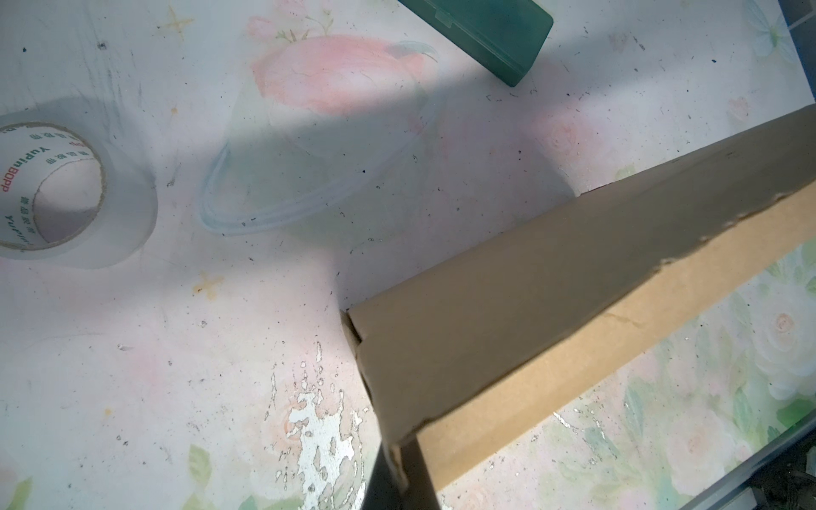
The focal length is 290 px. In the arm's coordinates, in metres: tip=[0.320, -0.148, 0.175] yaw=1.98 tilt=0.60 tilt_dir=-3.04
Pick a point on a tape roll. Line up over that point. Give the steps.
Tape roll: pixel (120, 234)
Where the gripper would land: (355, 359)
Offset right in the image ≈ -0.174 m
Offset up in the image ≈ 0.095 m
Image right, in the arm's axes = (cos(yaw), sin(yaw)) = (cos(1.98), sin(1.98)) = (-0.398, 0.917)
Image up, in the arm's axes = (-sin(yaw), cos(yaw)) = (-0.917, -0.398)
Move = offset right · image right + offset up · image up = -0.174 · (-0.398, 0.917) + 0.095 · (-0.917, -0.398) = (-0.018, -0.197) m
New position = tip + move = (0.320, -0.148) + (-0.018, -0.197) = (0.302, -0.345) m
Distance to move = √((-0.018)² + (-0.197)²) = 0.198 m
Lined up already (within 0.02 m)? 0.198 ≥ 0.02, so no
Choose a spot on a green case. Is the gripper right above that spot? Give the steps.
Green case: pixel (500, 30)
Where the gripper would land: (355, 359)
Offset right in the image ≈ 0.141 m
Offset up in the image ≈ 0.304 m
Image right, in the arm's axes = (cos(yaw), sin(yaw)) = (cos(1.98), sin(1.98)) = (-0.398, 0.917)
Image up, in the arm's axes = (-sin(yaw), cos(yaw)) = (-0.917, -0.398)
Move = offset right · image right + offset up · image up = 0.141 · (-0.398, 0.917) + 0.304 · (-0.917, -0.398) = (-0.335, 0.008) m
New position = tip + move = (0.320, -0.148) + (-0.335, 0.008) = (-0.015, -0.140) m
Distance to move = √((-0.335)² + 0.008²) = 0.335 m
Lined up (within 0.02 m)? 0.335 ≥ 0.02, so no
